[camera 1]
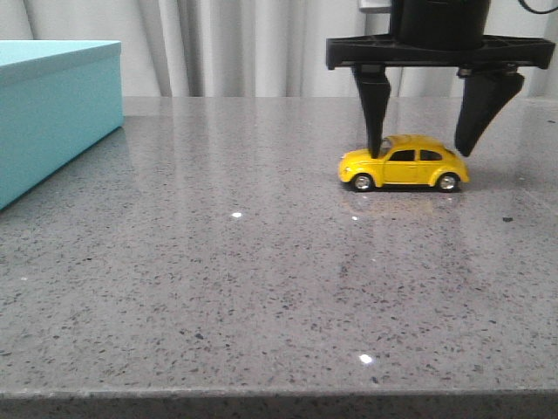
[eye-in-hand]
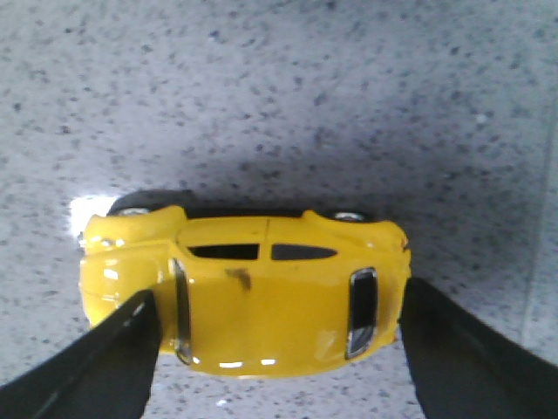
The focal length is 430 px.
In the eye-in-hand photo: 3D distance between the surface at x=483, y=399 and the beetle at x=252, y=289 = 2.2 in
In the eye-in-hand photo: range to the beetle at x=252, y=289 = 4.3 in
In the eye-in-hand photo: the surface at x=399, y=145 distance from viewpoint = 5.6 in
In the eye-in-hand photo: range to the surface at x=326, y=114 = 5.5 in
